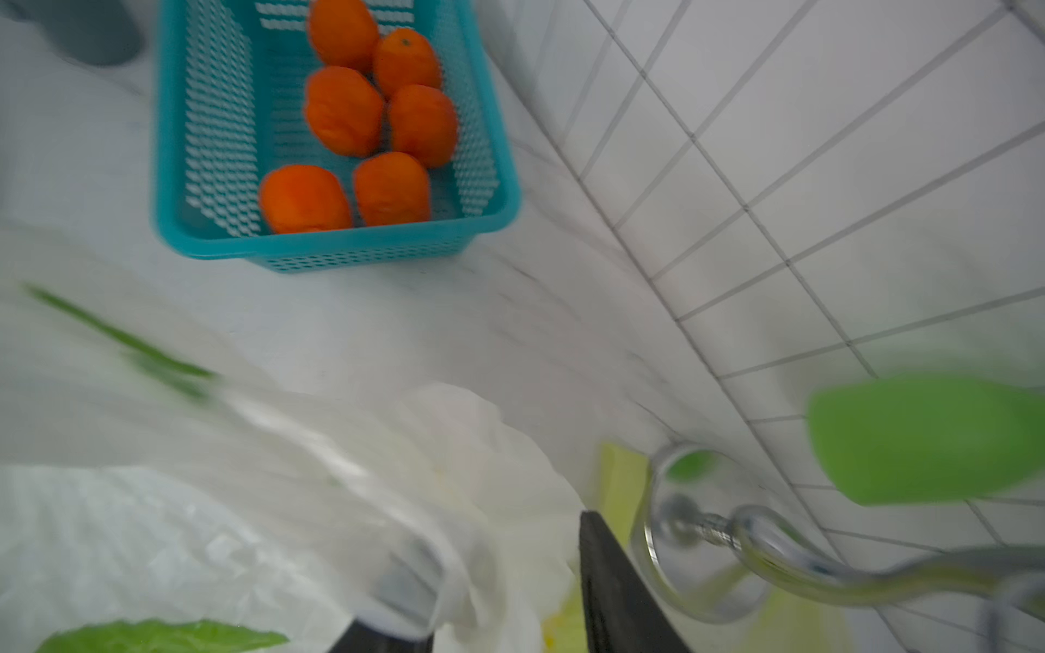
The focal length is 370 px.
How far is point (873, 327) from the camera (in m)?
0.282
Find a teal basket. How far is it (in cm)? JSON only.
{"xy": [237, 60], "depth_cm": 36.7}
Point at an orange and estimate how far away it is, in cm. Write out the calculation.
Location: (389, 178)
Endpoints: (355, 192), (429, 184)
Apparent span = sqrt((429 - 355)^2 + (192 - 184)^2) = 74 px
Physical span ≈ 6.8 cm
Distance from the camera = focal length * physical span / apparent span = 370 * 6.8 / 74 = 34.0 cm
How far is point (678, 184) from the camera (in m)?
0.370
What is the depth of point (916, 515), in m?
0.309
